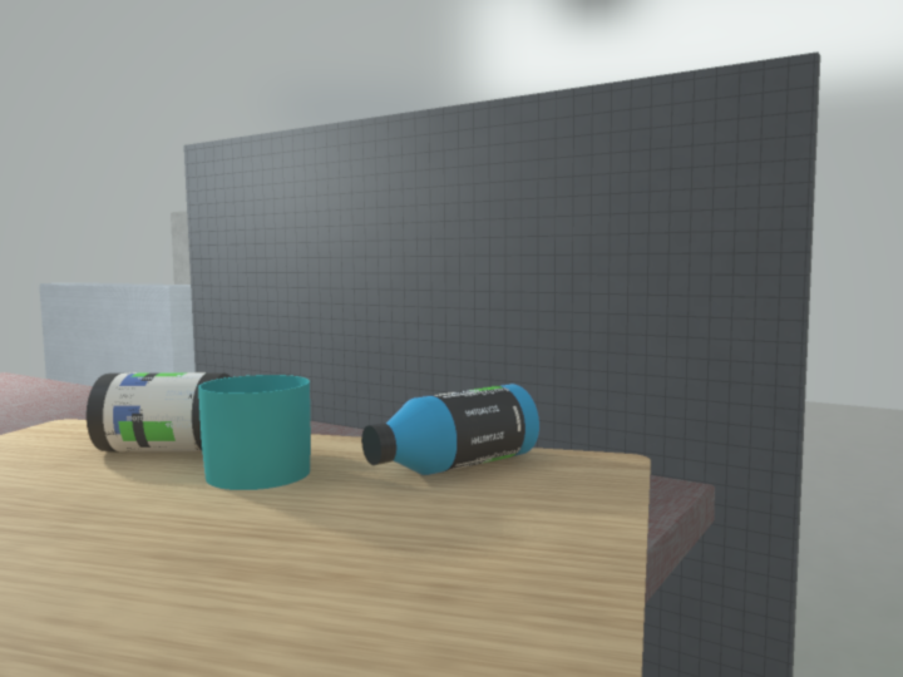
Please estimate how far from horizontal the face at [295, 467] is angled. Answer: 87 degrees.
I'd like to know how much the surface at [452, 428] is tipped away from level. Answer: 69 degrees.
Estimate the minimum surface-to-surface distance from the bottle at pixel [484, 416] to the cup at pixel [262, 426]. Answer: 4.4 centimeters.
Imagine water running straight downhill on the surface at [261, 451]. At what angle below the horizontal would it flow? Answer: 88 degrees.
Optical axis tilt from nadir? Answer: 84 degrees.
